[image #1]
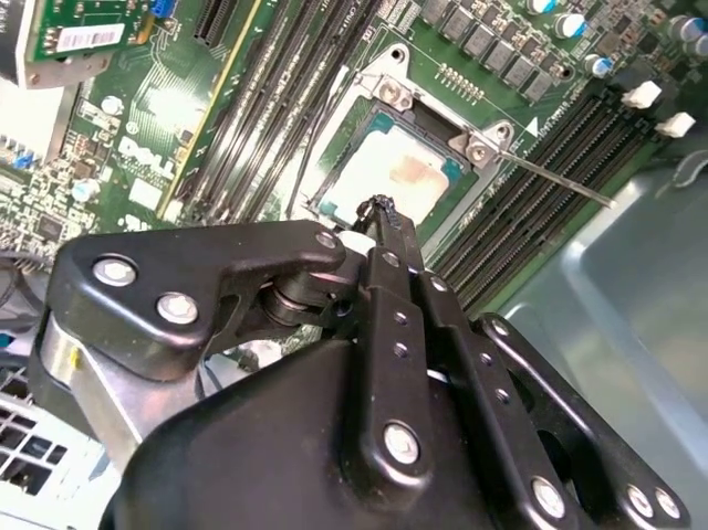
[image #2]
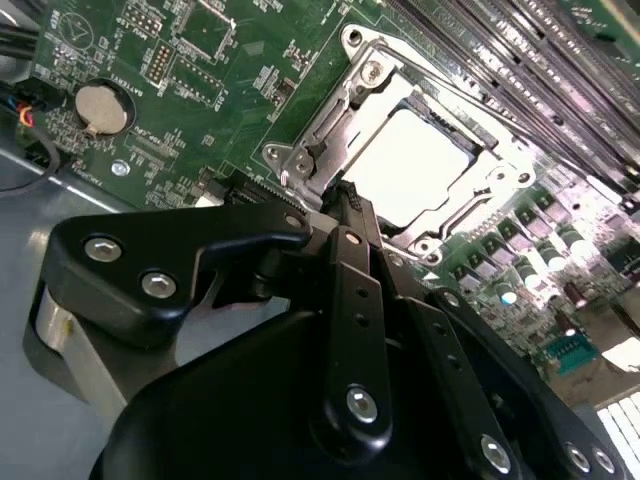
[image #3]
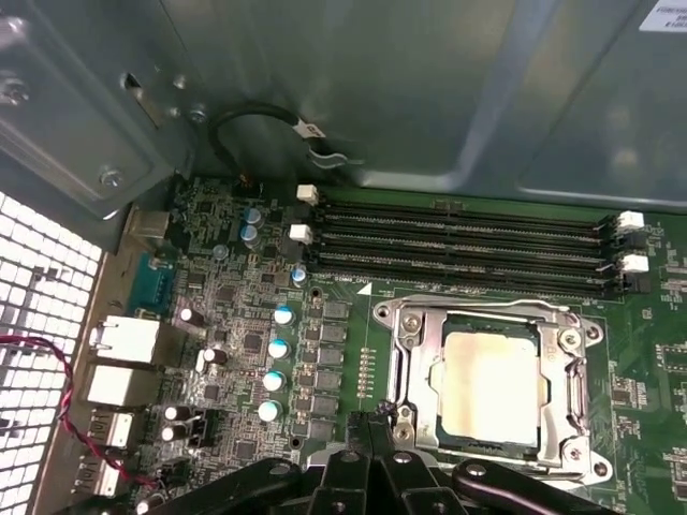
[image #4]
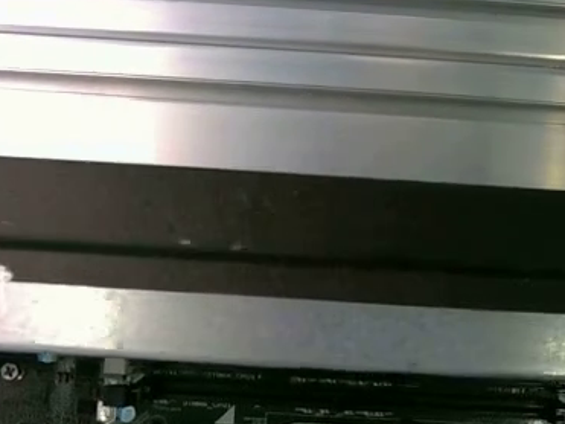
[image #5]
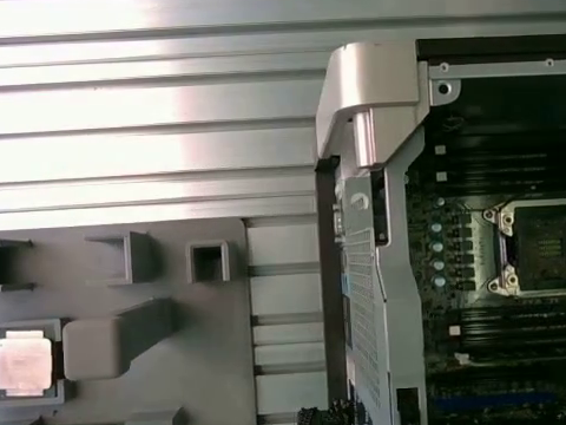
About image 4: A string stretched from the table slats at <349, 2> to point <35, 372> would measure 7.1 inches.
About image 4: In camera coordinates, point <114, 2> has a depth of 9.7 inches.
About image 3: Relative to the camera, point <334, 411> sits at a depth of 7.2 inches.
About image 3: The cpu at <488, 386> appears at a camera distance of 7.1 inches.
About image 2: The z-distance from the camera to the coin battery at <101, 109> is 6.2 inches.
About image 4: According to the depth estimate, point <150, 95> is 9.6 inches from the camera.
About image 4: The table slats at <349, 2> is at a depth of 9.5 inches.
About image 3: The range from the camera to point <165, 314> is 8.0 inches.
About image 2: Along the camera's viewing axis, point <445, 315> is 4.1 inches out.
